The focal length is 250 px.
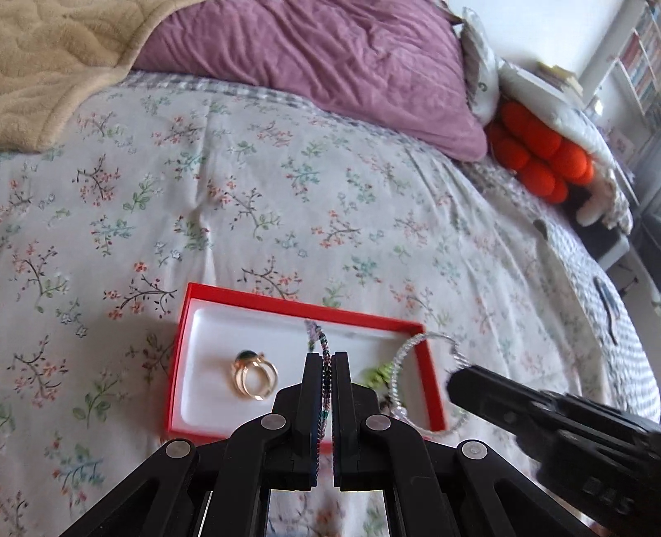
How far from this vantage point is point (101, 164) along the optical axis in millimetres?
234

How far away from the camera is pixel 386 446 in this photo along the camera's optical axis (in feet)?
0.221

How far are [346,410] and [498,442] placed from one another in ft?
0.900

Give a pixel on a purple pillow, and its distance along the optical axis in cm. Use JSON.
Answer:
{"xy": [331, 62], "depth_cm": 46.9}

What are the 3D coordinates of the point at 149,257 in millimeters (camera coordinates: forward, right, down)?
(223, -153, -17)

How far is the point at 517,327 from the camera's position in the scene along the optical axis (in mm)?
375

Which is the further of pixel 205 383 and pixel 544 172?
pixel 544 172

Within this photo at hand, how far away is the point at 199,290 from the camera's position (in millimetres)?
180

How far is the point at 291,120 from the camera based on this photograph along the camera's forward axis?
377mm

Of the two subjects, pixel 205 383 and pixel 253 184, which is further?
pixel 253 184

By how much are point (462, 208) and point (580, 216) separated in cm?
66.4

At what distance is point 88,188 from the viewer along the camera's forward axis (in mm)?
229

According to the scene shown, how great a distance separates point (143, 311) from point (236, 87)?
37.2cm

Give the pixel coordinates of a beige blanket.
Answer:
(54,62)

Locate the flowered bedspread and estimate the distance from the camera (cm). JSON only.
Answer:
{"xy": [289, 186], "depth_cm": 32.5}

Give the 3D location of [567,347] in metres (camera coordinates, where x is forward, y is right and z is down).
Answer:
(0.379, 0.389, 0.115)

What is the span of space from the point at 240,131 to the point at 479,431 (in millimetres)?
423

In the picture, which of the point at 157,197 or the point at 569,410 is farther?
the point at 157,197

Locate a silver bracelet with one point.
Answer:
(417,372)

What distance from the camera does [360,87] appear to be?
0.504 m

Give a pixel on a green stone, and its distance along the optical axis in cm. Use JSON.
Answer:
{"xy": [246, 355], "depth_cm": 17.2}

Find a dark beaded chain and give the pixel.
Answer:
(326,380)

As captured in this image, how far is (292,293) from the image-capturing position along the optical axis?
0.268 meters
